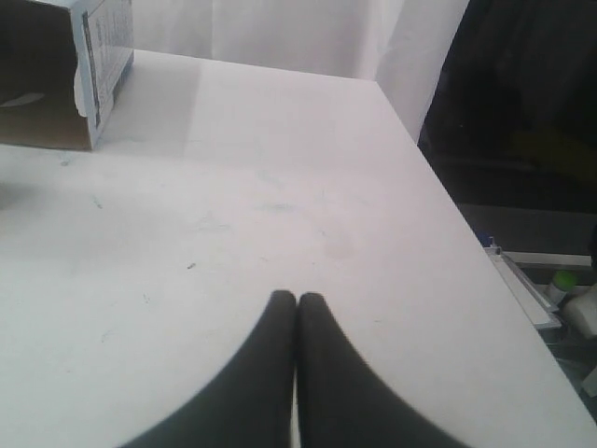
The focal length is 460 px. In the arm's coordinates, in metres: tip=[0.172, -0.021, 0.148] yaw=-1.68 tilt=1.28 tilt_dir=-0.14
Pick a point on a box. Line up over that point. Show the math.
Box: at (93, 66)
Where the gripper would land: below the picture
Gap right in the picture ~ -0.174 m
Gap up in the picture ~ 0.339 m
Picture right, in the arm's axes = (cos(yaw), sin(yaw)) = (cos(-1.68), sin(-1.68)) = (-0.109, -0.994)
Picture up, in the arm's axes = (-sin(yaw), cos(yaw)) = (0.994, -0.109)
Move = gap right * picture right + gap up * picture up = -0.174 * (-0.109, -0.994) + 0.339 * (0.994, -0.109) = (0.356, 0.136) m
Target = tip + move = (0.172, -0.021) + (0.356, 0.136) = (0.528, 0.115) m
Distance to move = sqrt(0.356**2 + 0.136**2) = 0.381 m
Lined up already (within 0.02 m)? 0.381 >= 0.02, so no
